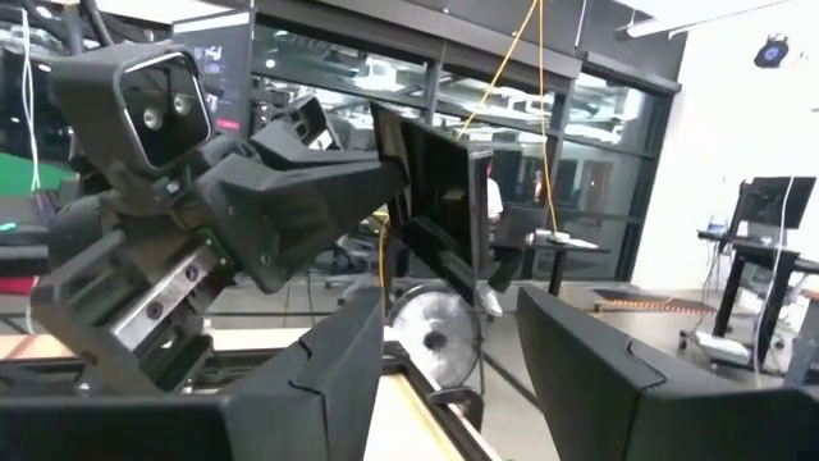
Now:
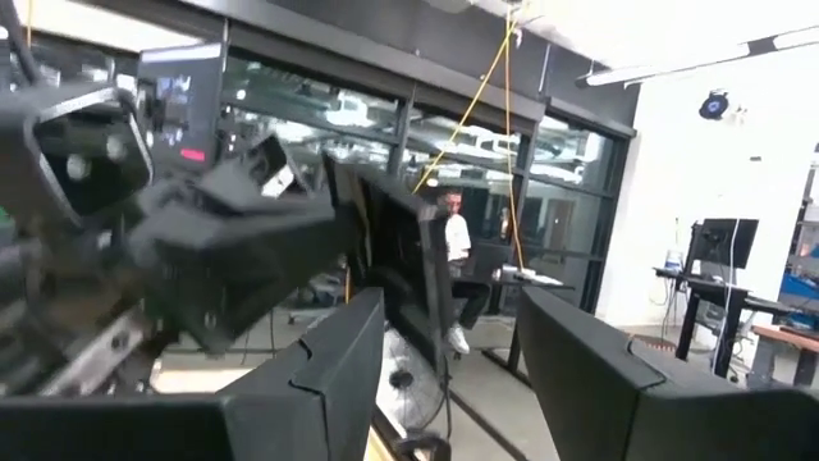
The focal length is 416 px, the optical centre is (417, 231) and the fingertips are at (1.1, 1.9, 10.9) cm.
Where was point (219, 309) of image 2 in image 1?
[273, 252]
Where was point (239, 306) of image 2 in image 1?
[291, 250]
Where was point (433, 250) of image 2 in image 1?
[477, 199]
